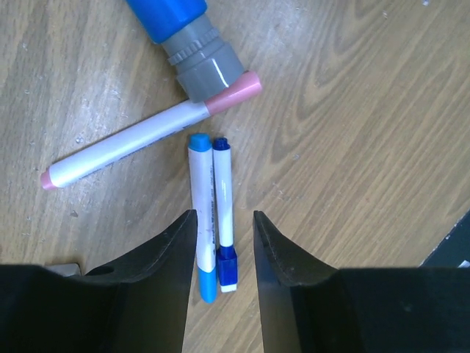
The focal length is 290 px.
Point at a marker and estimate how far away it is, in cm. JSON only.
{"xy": [188, 113], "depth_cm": 14.6}
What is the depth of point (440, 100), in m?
0.188
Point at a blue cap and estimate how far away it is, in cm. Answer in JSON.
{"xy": [200, 141], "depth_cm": 15.3}
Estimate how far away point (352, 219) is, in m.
0.218
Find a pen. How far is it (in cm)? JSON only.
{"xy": [228, 268], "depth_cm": 19.4}
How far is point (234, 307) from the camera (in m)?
0.231
